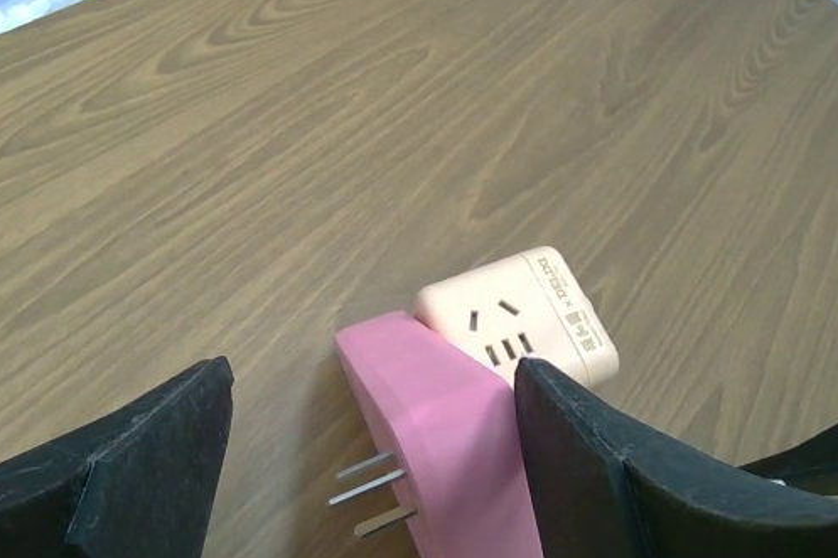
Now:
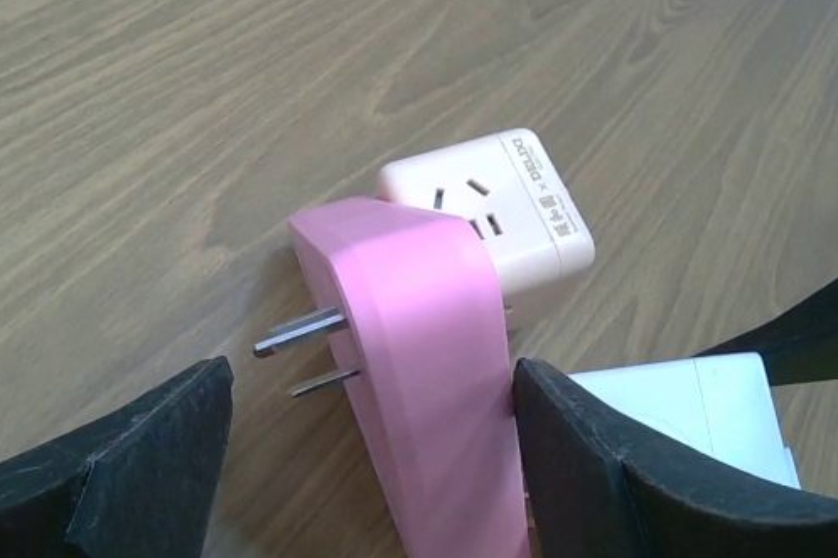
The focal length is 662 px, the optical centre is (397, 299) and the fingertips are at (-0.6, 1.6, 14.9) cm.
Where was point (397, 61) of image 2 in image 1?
[485, 167]
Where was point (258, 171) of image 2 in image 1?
[371, 282]
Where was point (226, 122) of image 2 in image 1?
[341, 237]
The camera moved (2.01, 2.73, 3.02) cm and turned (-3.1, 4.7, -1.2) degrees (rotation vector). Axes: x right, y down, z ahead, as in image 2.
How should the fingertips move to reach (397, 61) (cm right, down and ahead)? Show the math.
In image 1: (485, 167)
Lens distortion: small
With the camera's turn undone = (485, 167) rotated by (3.1, -4.7, 1.2) degrees = (434, 132)
Parallax in y = 132 - 61 = 71 px
Pixels from centre = 132 - 299 = -167 px
Depth = (focal length * move down - pixels from centre * move ahead) / parallax = (662 * 2.73 - (-167) * 3.02) / 71 = (1807.26 - (-504.34)) / 71 = 2311.6 / 71 = 32.6 cm
Right of the camera = (x - centre x) * depth / focal length = (397 - 397) * 32.6 / 662 = 0.0 cm
Down from the camera = (y - centre y) * depth / focal length = (61 - 299) * 32.6 / 662 = -11.7 cm
Offset = (right, down, depth) - fingertips = (0.0, -11.7, 32.6) - (-0.6, 1.6, 14.9) = (0.6, -13.3, 17.7) cm
Between the fingers? no
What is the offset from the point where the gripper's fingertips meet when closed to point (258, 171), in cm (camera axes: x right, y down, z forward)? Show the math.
In image 1: (371, 282)
Lens distortion: small
With the camera's turn undone = (371, 282) rotated by (3.1, -4.7, 1.2) degrees = (317, 245)
Parallax in y = 245 - 171 = 74 px
Pixels from centre = 245 - 299 = -54 px
Depth = (focal length * move down - pixels from centre * move ahead) / parallax = (662 * 2.73 - (-54) * 3.02) / 74 = (1807.26 - (-163.08)) / 74 = 1970.34 / 74 = 26.6 cm
Right of the camera = (x - centre x) * depth / focal length = (258 - 397) * 26.6 / 662 = -5.6 cm
Down from the camera = (y - centre y) * depth / focal length = (171 - 299) * 26.6 / 662 = -5.1 cm
Offset = (right, down, depth) - fingertips = (-5.6, -5.1, 26.6) - (-0.6, 1.6, 14.9) = (-5.0, -6.7, 11.7) cm
Between the fingers? no
